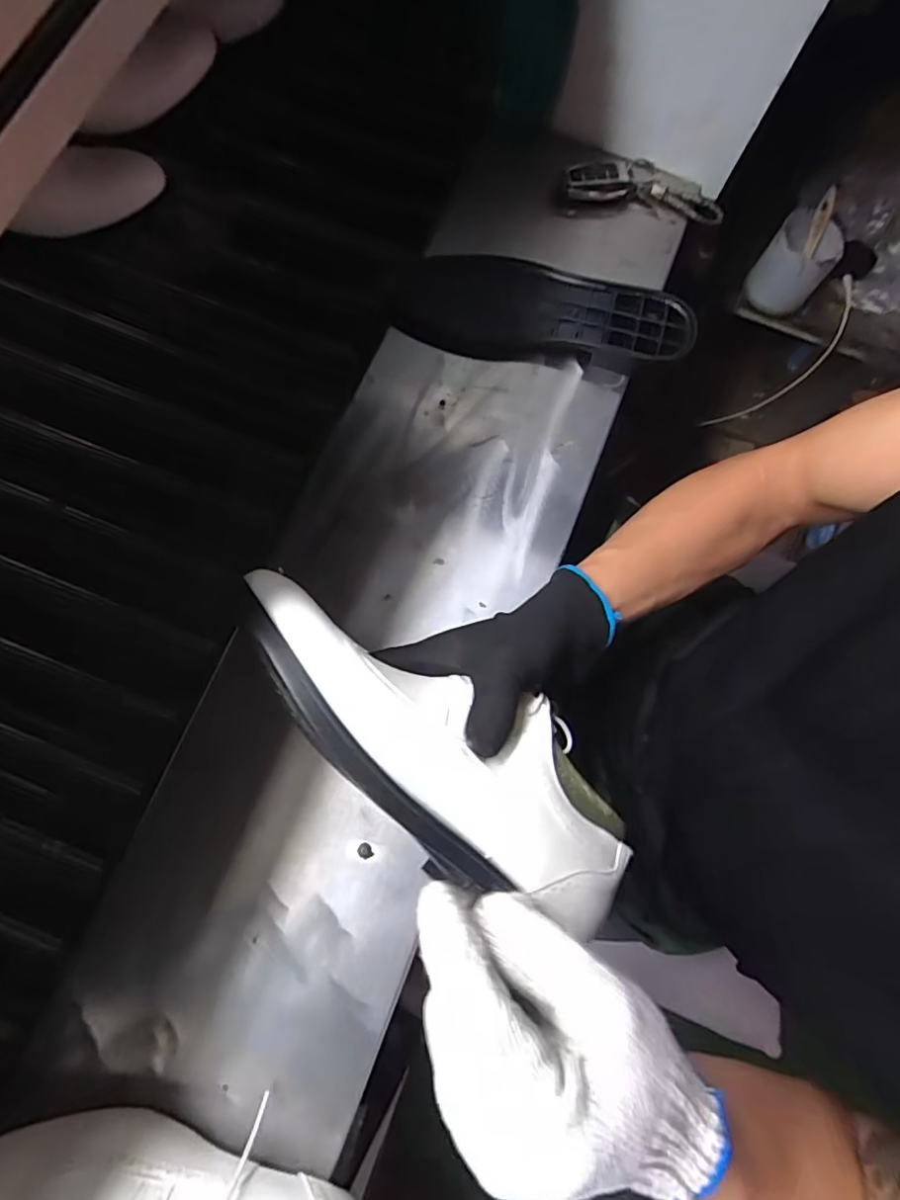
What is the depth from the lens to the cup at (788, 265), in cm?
79.3
